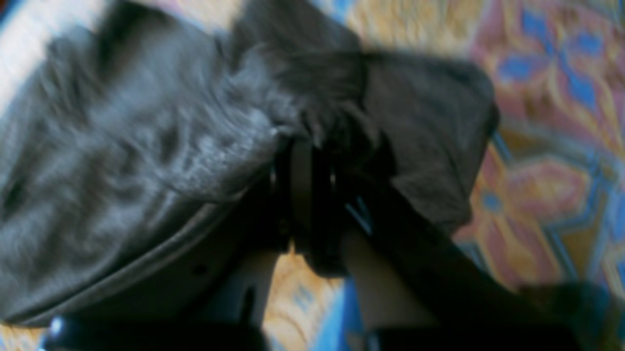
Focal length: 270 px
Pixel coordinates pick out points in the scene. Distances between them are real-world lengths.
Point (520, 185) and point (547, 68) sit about 72 millimeters from each other.
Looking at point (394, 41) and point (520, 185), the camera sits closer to point (520, 185).
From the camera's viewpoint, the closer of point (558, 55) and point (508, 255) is point (508, 255).
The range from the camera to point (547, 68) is 144 millimeters.
